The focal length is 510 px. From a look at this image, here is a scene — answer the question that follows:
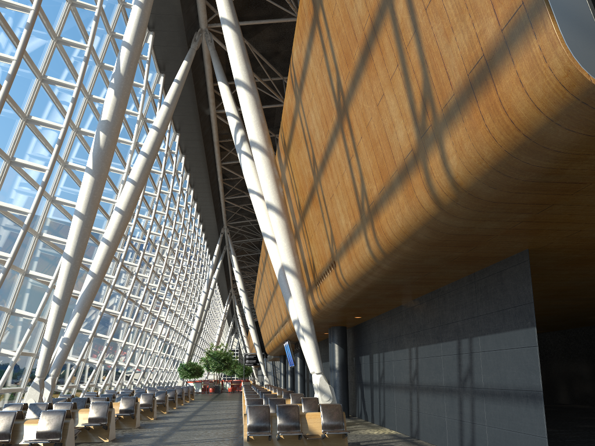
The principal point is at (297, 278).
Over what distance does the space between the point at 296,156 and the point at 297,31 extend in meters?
3.13

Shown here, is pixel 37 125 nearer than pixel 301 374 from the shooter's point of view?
Yes

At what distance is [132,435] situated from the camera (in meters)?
12.7

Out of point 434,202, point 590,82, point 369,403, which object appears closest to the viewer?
point 590,82

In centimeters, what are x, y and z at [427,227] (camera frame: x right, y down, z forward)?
(157, -61, 617)

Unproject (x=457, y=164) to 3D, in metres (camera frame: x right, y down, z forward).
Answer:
(1.51, -1.08, 4.85)

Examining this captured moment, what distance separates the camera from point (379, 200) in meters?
7.12

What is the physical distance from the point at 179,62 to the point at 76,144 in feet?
24.4

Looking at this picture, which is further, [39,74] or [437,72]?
[39,74]

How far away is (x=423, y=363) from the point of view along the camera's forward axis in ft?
35.5

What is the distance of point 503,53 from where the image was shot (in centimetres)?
378

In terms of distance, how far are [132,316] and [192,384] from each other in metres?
18.0

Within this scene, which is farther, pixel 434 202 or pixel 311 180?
pixel 311 180

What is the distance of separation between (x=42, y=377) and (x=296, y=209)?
26.0ft

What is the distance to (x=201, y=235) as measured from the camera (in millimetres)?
42455

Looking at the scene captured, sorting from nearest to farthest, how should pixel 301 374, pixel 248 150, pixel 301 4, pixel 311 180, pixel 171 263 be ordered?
1. pixel 301 4
2. pixel 311 180
3. pixel 248 150
4. pixel 301 374
5. pixel 171 263

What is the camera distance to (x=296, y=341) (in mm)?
25029

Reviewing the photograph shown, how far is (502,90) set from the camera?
389cm

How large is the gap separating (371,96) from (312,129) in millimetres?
3384

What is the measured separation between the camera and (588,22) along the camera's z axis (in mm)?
3270

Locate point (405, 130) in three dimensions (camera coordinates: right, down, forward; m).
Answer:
(1.21, -1.67, 5.76)

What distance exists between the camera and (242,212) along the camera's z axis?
4953cm

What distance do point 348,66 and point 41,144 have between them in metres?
9.85
